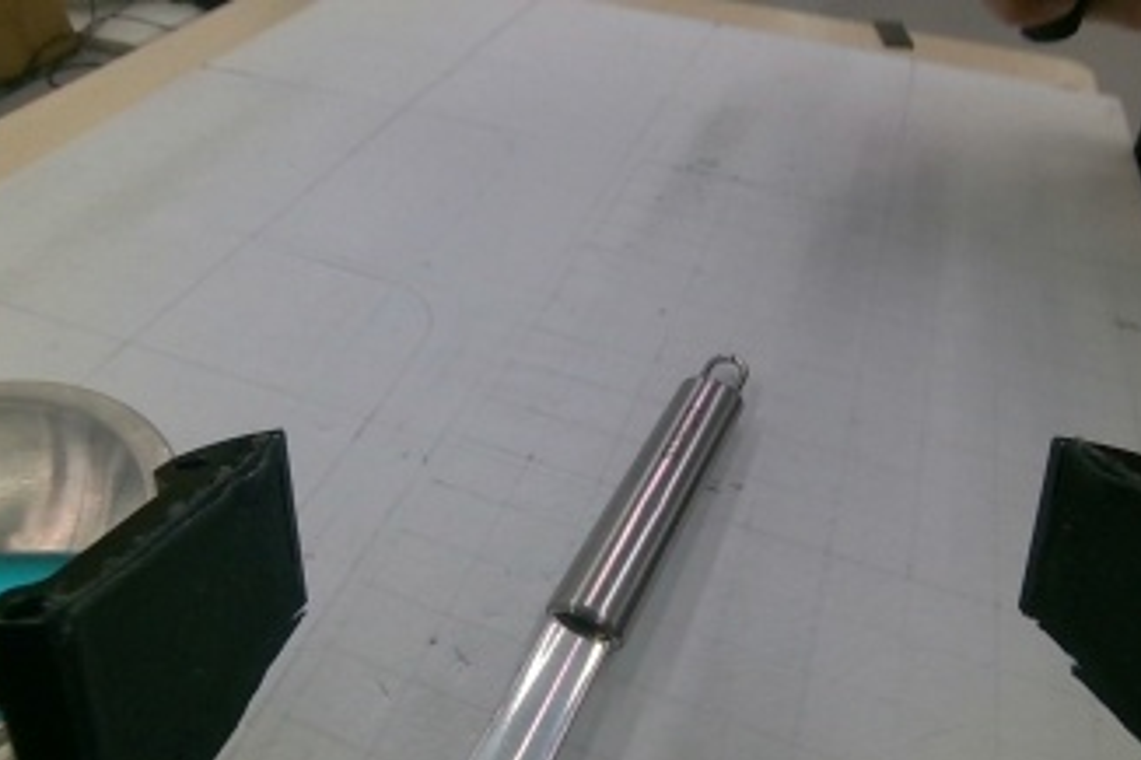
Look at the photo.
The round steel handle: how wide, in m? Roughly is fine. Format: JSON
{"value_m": 0.02}

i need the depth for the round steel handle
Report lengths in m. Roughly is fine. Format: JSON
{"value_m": 0.22}

